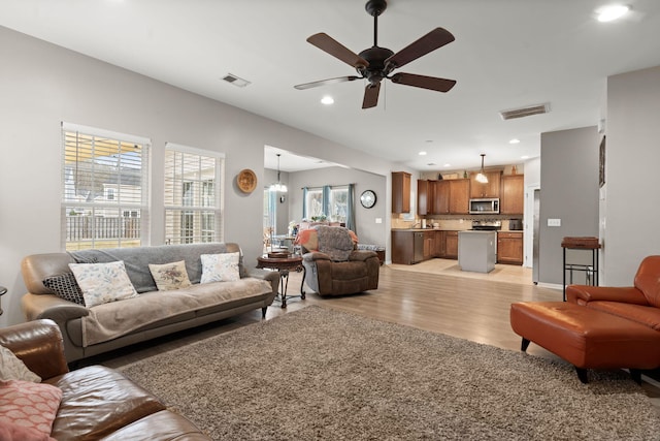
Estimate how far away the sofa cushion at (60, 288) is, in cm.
267.6
